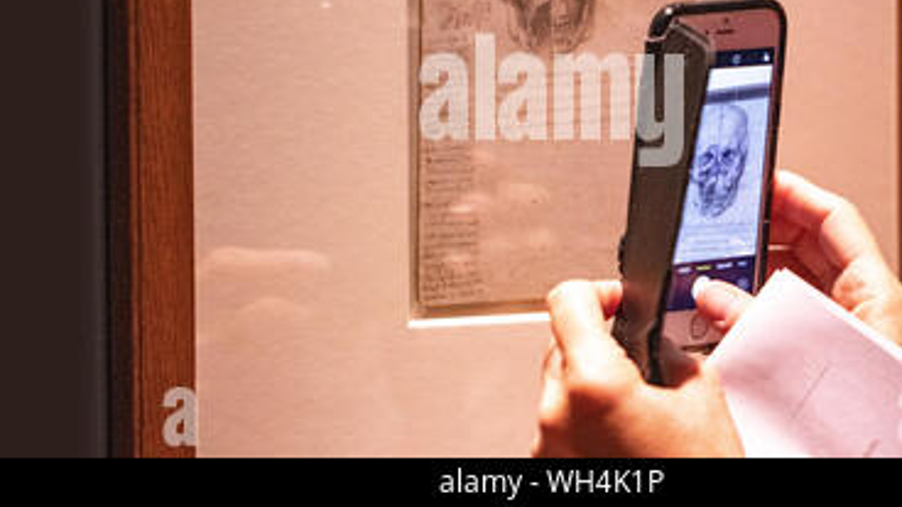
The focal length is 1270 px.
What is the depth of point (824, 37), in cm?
59.3
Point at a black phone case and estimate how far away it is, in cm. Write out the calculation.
Location: (672, 180)
Edges: (633, 356), (716, 3)
Apparent size = √((716 − 633)² + (356 − 3)²) = 363 px
Physical size ≈ 12.8 cm
Depth = focal length × physical size ÷ apparent size = 1270 × 12.8 ÷ 363 = 44.8 cm
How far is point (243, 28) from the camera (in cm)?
55.1
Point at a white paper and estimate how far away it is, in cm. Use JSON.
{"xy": [834, 385], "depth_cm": 43.3}
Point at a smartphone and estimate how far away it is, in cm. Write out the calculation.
Location: (729, 157)
Edges: (704, 351), (748, 1)
Apparent size = √((748 − 704)² + (351 − 1)²) = 353 px
Physical size ≈ 14.6 cm
Depth = focal length × physical size ÷ apparent size = 1270 × 14.6 ÷ 353 = 52.5 cm
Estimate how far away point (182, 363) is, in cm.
55.0
